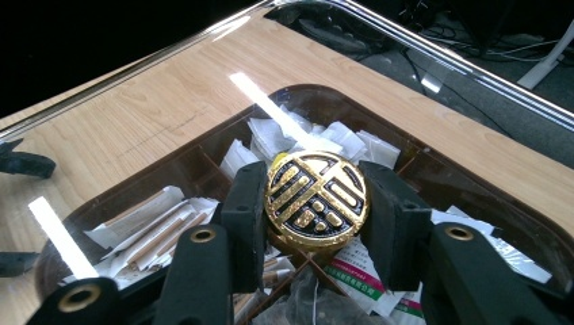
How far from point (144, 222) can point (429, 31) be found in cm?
196.0

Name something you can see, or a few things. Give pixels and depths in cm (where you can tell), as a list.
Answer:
- clear lid (439,102)
- round gold-and-black knob (316,199): 8.9 cm

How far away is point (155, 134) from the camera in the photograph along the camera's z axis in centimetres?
32.2

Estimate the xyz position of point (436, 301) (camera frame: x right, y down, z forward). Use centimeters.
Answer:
(3.4, 3.2, 6.7)

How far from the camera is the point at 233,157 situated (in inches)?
9.52

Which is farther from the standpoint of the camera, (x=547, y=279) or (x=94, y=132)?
(x=94, y=132)

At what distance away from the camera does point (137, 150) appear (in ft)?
1.011

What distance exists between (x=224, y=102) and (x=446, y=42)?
1.723 meters

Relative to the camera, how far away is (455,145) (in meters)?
0.310

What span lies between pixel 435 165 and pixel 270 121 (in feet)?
0.463

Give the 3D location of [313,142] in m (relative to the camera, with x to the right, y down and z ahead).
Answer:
(0.023, -0.016, 0.247)

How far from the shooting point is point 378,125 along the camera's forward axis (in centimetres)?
24.9

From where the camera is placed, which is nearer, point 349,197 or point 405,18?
point 349,197

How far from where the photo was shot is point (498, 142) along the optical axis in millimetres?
312

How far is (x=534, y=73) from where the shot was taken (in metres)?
1.413

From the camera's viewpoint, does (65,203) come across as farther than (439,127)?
No

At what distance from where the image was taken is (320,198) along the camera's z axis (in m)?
0.090

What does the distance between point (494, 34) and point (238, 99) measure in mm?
1524
